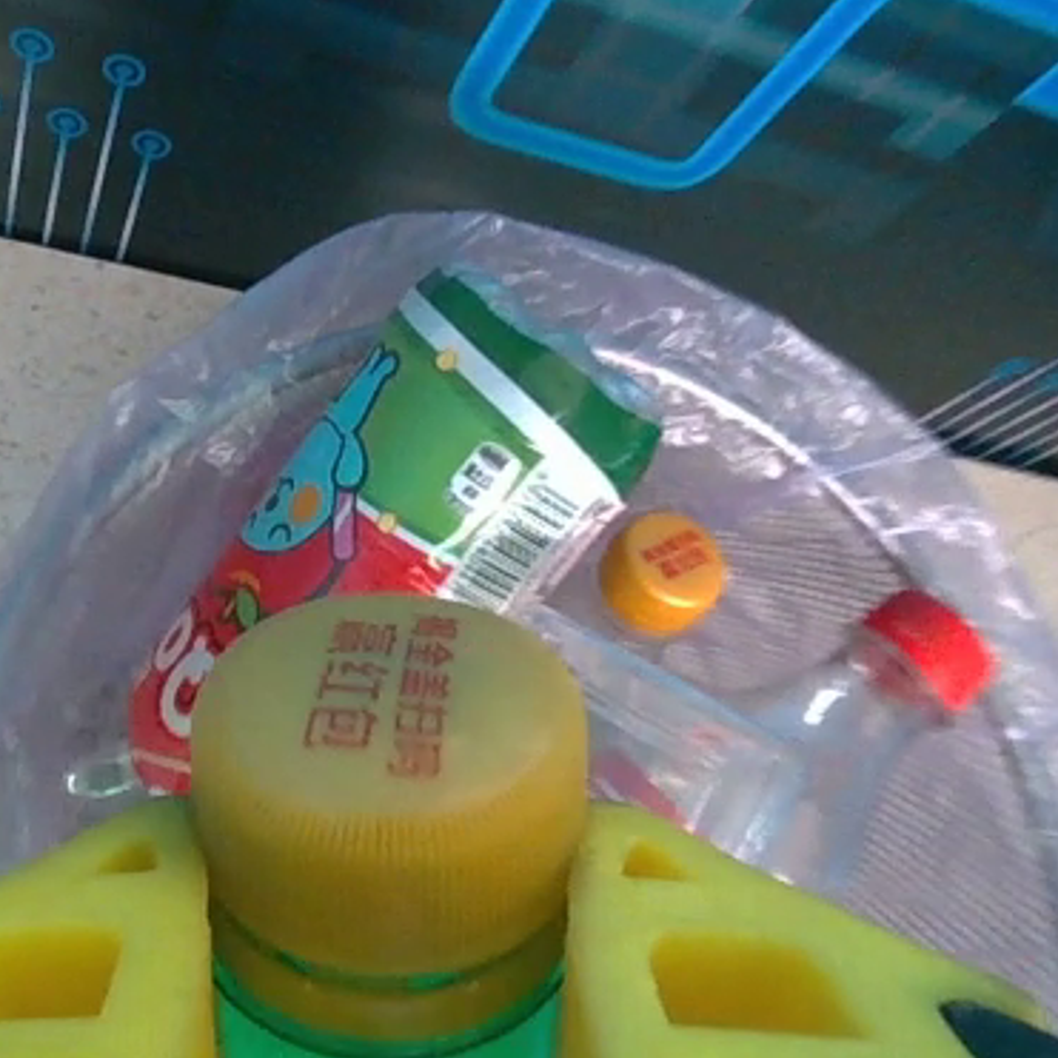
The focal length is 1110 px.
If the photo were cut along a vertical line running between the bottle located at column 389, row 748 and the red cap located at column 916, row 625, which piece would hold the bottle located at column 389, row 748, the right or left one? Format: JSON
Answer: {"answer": "left"}
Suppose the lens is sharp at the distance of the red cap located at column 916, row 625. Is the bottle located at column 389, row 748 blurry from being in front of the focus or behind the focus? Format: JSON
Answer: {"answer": "in front of the focus"}
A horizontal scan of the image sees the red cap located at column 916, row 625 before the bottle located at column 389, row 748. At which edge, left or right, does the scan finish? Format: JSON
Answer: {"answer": "left"}
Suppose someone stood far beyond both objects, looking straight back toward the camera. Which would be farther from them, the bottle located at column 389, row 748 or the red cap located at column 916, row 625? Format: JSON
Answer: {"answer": "the bottle"}
